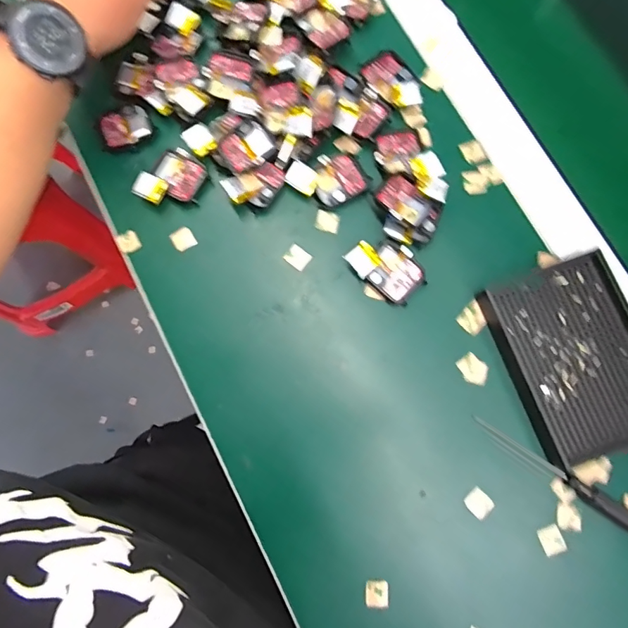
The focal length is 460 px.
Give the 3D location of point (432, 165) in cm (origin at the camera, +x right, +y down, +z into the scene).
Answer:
(9.3, -11.6, 35.6)

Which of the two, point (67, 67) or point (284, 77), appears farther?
point (284, 77)

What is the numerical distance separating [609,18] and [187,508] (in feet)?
4.71

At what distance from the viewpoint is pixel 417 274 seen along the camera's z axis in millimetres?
348

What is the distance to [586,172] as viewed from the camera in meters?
1.29

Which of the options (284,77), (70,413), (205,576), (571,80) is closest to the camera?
(205,576)

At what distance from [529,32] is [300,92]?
3.950ft

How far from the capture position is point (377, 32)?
1.292 ft

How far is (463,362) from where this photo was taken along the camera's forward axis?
342mm

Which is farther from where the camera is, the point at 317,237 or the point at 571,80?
the point at 571,80

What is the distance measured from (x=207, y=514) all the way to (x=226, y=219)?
24.6cm

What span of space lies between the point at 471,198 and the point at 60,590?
359 mm

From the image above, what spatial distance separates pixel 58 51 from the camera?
11.53 inches

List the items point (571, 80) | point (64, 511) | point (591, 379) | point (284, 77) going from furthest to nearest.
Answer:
point (571, 80) > point (284, 77) > point (591, 379) > point (64, 511)

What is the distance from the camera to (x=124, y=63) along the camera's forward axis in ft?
1.28

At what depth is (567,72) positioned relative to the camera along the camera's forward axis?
4.036 feet

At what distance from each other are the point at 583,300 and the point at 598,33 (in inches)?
46.95

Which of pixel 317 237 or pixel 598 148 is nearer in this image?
pixel 317 237

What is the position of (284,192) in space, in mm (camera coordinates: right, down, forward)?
(-24, -98, 366)

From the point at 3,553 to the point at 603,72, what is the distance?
59.55 inches

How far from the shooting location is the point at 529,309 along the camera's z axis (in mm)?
336

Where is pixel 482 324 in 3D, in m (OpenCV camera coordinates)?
(0.129, 0.008, 0.349)

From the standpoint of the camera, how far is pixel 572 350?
328 millimetres
